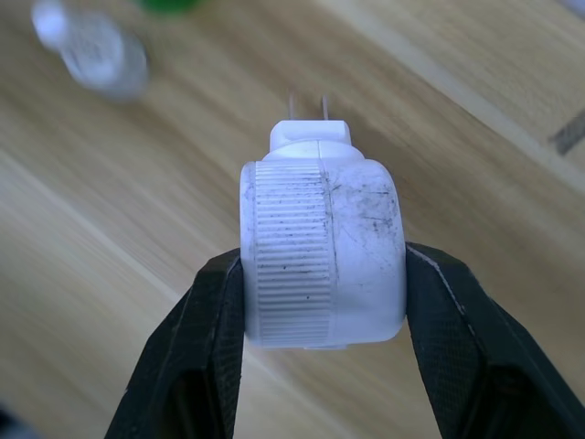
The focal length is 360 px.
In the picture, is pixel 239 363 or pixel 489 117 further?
pixel 489 117

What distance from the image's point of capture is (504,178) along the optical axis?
152mm

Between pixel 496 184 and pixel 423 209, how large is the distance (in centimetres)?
3.3

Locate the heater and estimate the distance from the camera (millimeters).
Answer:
(322, 253), 86 millimeters

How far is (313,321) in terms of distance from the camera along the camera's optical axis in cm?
8.9

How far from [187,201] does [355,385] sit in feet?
0.376

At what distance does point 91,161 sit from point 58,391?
4.57 inches

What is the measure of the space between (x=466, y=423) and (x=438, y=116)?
126mm

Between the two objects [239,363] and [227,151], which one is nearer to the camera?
[239,363]

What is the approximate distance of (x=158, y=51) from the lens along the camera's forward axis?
0.543ft

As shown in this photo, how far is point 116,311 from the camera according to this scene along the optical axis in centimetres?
17.4

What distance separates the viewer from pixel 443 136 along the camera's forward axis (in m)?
0.154

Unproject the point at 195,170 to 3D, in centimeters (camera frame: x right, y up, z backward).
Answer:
(-4.6, 2.3, -16.6)

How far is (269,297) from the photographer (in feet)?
0.282

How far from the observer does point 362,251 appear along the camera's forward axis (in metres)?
0.086

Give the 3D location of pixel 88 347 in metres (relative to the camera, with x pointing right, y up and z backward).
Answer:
(-0.102, -0.064, -0.175)

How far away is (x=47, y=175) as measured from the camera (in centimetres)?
17.4
